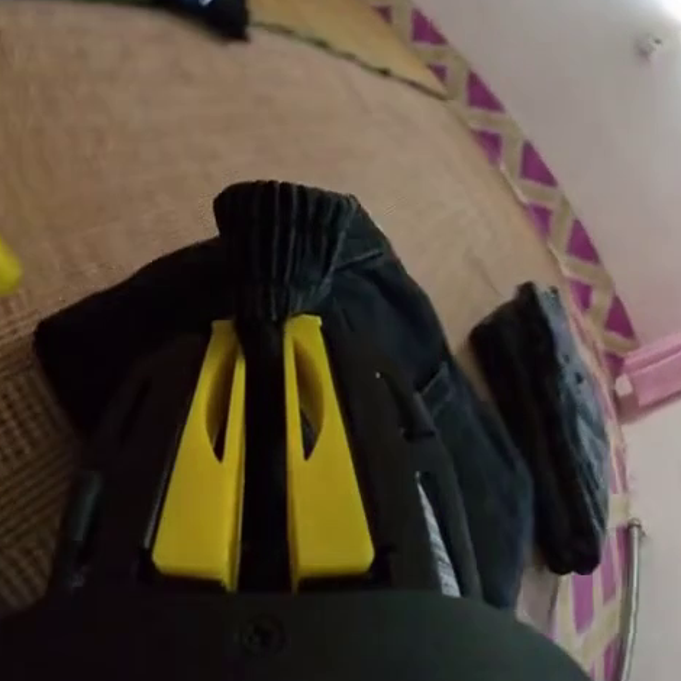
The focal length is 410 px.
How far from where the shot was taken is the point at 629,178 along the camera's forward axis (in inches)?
60.84

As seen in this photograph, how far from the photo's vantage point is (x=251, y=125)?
389 mm

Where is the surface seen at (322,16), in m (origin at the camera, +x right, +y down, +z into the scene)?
(-0.015, -0.800, 0.830)

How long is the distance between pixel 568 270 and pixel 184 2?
194.1cm

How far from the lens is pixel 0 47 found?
194 mm

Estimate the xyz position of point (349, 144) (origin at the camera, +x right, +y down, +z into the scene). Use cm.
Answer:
(2.0, -28.1, 55.2)

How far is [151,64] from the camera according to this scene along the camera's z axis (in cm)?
31.4

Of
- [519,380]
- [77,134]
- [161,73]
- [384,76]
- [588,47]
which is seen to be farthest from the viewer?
[588,47]

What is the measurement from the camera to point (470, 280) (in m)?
0.669

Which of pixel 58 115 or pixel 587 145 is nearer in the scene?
pixel 58 115

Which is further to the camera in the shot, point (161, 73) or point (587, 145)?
point (587, 145)

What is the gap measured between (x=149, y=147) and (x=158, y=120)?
4.0 cm

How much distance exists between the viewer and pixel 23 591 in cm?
12.6

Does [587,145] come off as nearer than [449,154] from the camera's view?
No

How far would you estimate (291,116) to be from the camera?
462 mm

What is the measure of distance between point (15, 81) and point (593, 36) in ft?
6.960

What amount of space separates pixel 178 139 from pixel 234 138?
0.228 ft

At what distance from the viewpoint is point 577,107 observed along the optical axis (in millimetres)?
1511

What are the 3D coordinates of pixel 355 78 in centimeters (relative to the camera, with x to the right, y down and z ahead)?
(4.8, -53.2, 74.3)

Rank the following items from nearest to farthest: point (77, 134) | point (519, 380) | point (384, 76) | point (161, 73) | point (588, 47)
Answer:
point (77, 134)
point (161, 73)
point (519, 380)
point (384, 76)
point (588, 47)

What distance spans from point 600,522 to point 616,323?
1.711 m

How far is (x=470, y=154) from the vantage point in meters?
1.292

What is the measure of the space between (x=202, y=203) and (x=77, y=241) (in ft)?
0.368
